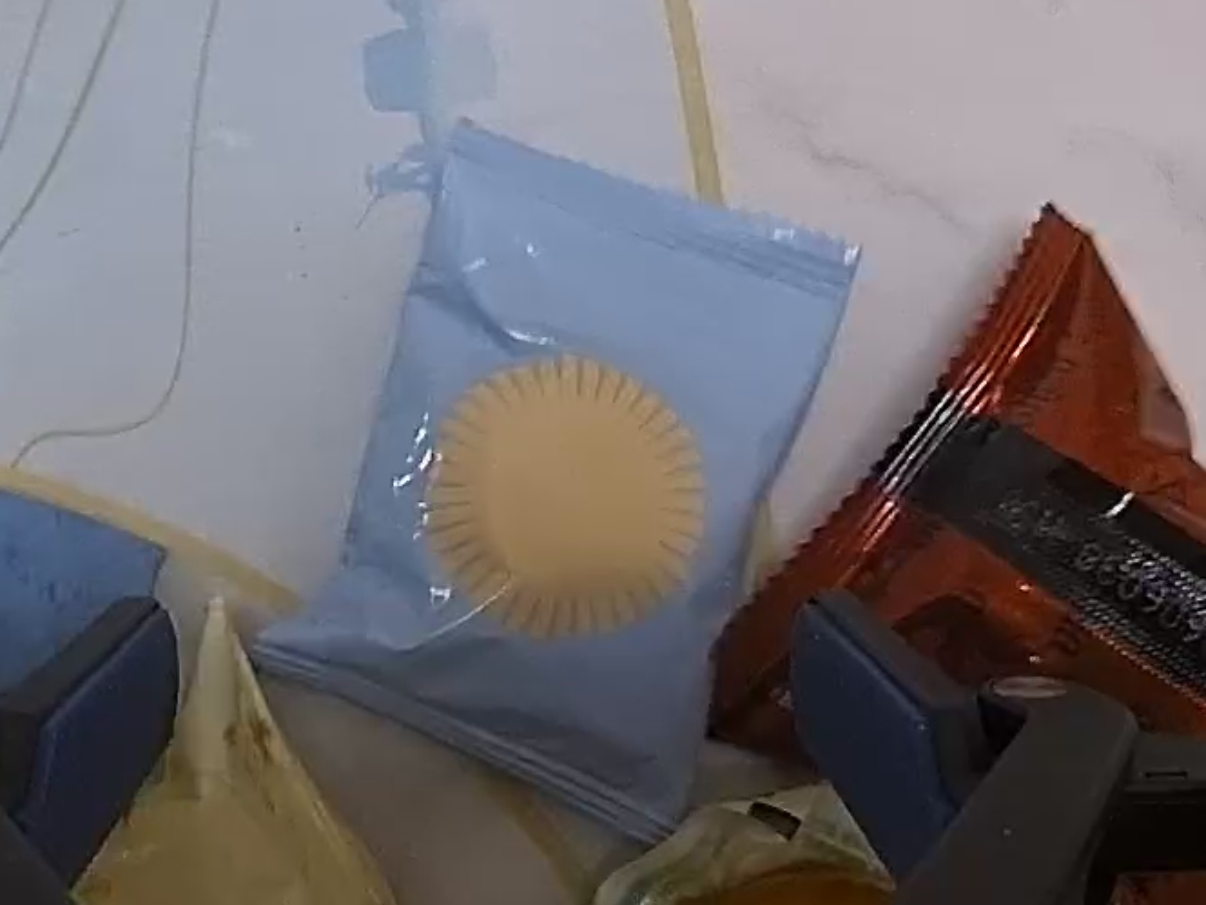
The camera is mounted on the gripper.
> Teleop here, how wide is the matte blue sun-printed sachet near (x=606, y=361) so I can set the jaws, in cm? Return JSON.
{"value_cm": 5.4}
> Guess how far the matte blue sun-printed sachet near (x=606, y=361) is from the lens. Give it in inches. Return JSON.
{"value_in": 7.3}
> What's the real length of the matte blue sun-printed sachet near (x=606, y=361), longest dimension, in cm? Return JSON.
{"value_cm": 8.4}
